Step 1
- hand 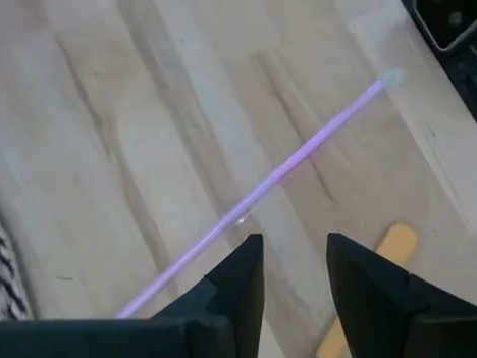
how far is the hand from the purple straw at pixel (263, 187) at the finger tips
10.6 centimetres

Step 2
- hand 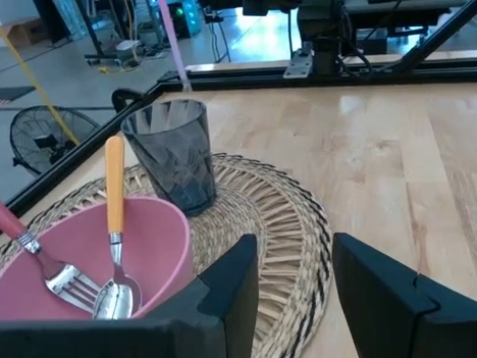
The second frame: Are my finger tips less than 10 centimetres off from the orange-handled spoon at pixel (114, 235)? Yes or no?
no

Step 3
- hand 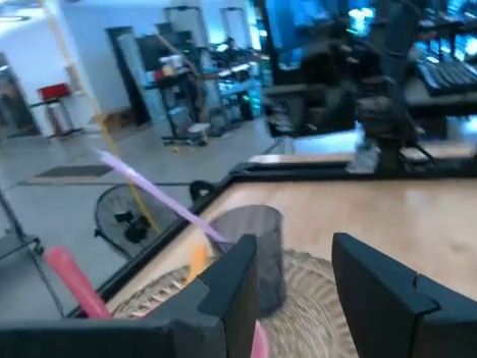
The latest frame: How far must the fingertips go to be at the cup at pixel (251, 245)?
1.9 centimetres

